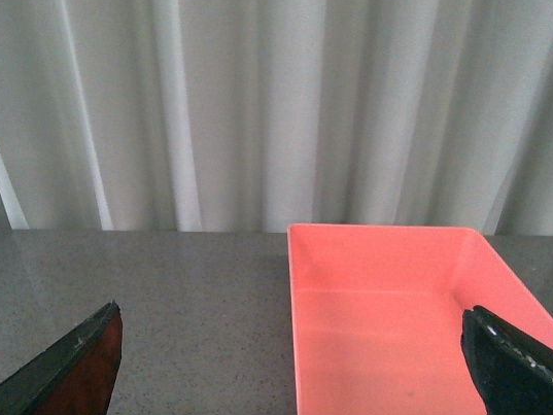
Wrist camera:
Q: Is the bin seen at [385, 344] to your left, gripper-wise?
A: no
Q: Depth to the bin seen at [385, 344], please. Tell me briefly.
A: Roughly 48.9 centimeters.
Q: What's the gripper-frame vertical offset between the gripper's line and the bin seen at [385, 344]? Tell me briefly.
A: Just 30.0 centimeters down.
